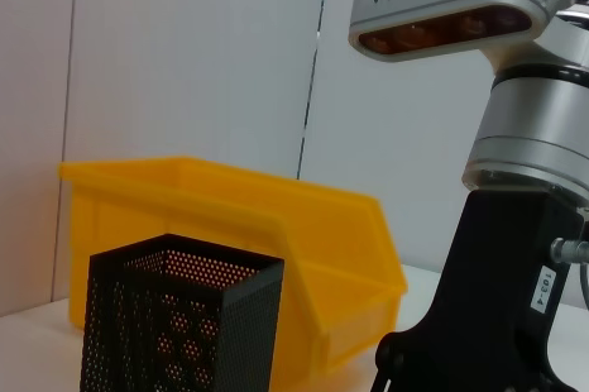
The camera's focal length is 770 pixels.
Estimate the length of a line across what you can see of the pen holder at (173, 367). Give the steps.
True size ≈ 9.5 cm
Opposite edges: (81, 363), (268, 385)
Size in pixels = sqrt((268 - 81)^2 + (385 - 363)^2) = 188 px
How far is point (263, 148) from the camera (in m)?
0.869
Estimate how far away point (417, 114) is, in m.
0.883
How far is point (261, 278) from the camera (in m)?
0.366
